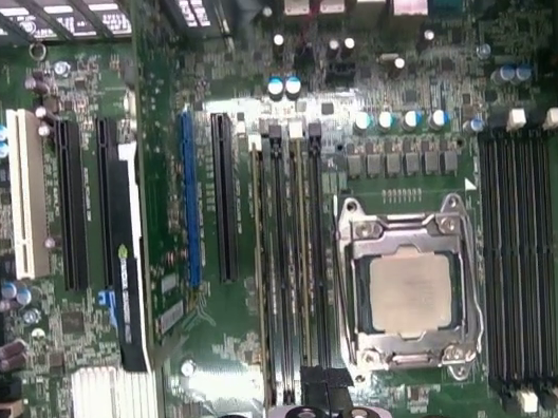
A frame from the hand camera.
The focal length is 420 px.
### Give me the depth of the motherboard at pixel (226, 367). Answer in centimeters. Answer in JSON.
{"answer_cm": 22.6}

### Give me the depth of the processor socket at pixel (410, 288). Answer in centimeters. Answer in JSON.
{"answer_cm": 21.8}

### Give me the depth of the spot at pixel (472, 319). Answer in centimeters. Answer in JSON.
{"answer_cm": 22.1}

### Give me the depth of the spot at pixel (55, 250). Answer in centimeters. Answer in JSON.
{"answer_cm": 22.9}

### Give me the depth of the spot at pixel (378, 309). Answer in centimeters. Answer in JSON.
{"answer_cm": 21.9}

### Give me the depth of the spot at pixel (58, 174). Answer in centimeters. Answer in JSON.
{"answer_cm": 22.3}

